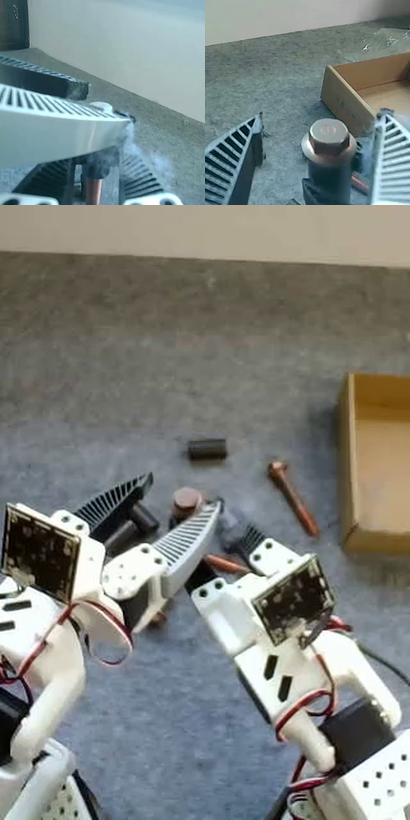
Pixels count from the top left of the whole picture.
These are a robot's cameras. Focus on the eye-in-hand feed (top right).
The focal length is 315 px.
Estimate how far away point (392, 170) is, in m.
0.083
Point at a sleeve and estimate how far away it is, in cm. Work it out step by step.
Location: (328, 176)
Edges: (323, 189), (332, 118)
Apparent span = √((332 - 323)² + (189 - 118)²) = 72 px
True span ≈ 2.8 cm
Distance from the camera = focal length · true span / apparent span = 315 · 2.8 / 72 = 12.2 cm
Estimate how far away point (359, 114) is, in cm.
32.8
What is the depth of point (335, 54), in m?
0.509
